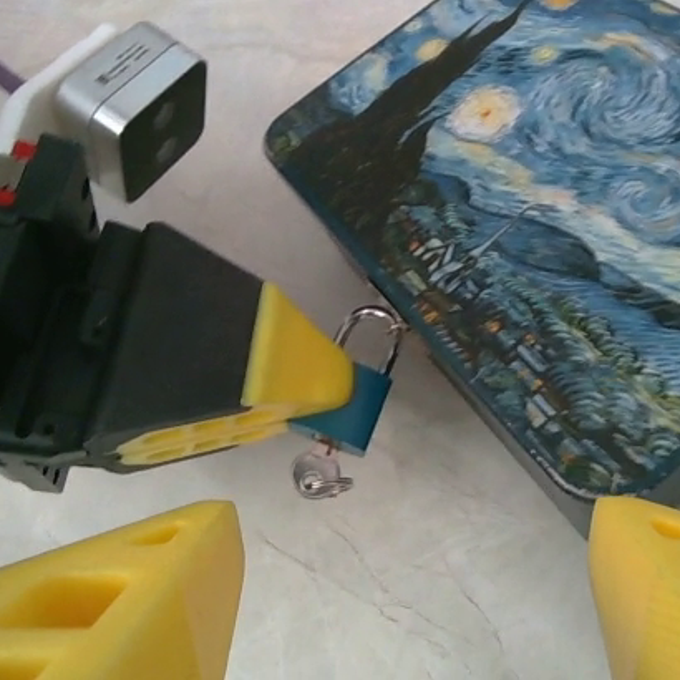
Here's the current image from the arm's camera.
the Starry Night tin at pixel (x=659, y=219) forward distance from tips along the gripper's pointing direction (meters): 0.091
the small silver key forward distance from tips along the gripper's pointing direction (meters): 0.116
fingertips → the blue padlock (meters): 0.102
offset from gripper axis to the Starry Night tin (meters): right: 0.064, then up: 0.014
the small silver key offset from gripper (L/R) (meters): left: 0.034
